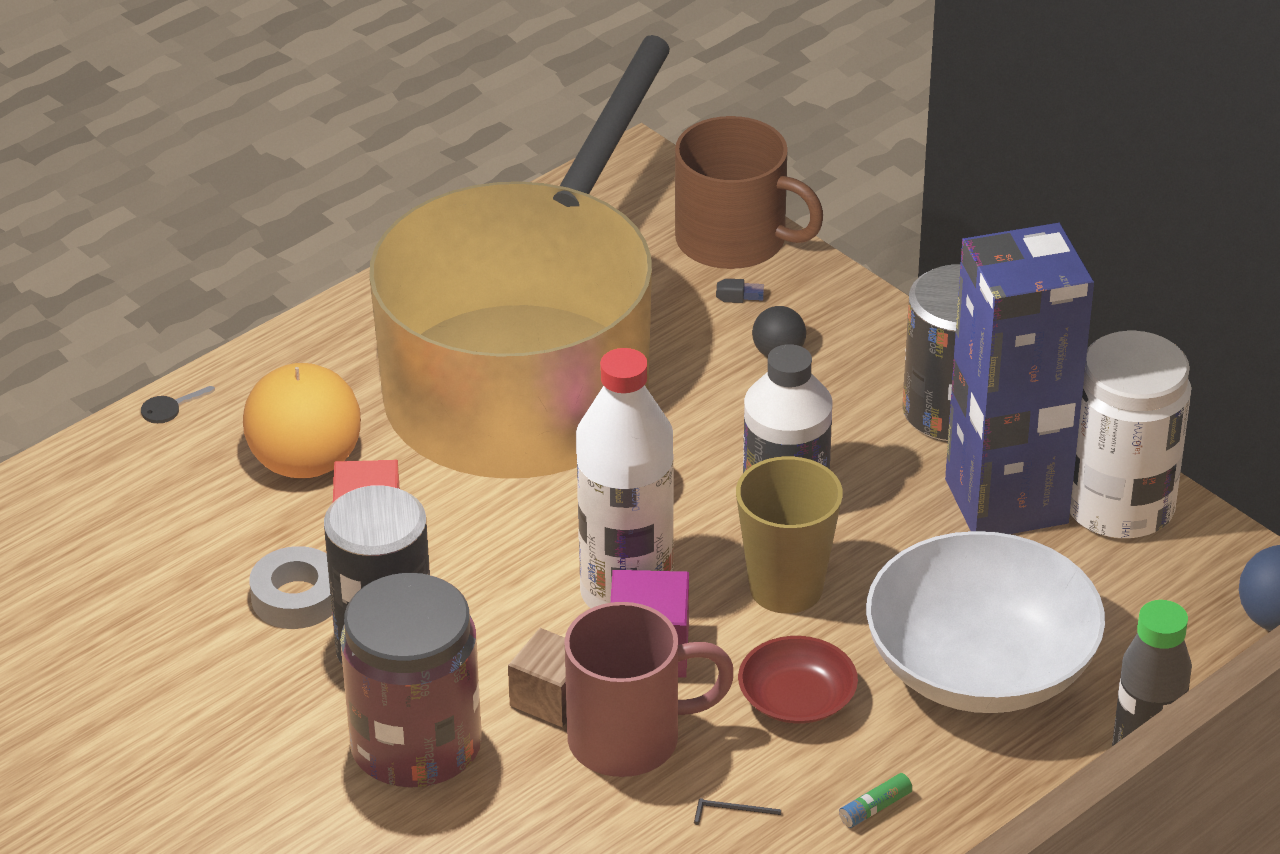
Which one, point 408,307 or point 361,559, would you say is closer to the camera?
point 361,559

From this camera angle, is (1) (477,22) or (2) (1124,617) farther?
(1) (477,22)

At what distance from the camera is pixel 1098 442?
2.252m

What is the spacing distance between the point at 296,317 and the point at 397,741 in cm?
49.7

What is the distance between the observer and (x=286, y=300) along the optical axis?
11.759ft

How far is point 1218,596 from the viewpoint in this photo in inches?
89.06

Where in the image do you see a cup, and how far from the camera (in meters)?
[788,530], 2.188 meters

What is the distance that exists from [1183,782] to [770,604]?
619mm

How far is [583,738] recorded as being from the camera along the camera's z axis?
2.131 metres

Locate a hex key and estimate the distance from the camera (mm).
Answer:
(731, 806), 2116 mm

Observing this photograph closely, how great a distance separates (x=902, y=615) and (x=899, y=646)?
1.03 inches

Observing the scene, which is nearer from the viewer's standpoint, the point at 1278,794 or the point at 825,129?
the point at 1278,794

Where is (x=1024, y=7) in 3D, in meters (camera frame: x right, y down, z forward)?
(0.325, -0.354, 2.810)

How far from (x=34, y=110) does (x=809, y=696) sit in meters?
1.931

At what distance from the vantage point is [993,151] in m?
2.929

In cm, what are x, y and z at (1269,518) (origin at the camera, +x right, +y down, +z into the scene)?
(54.2, 7.9, 286.8)

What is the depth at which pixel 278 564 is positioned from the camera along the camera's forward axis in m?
2.264

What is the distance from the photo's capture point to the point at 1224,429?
2860 mm

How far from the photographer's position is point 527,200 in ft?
7.996
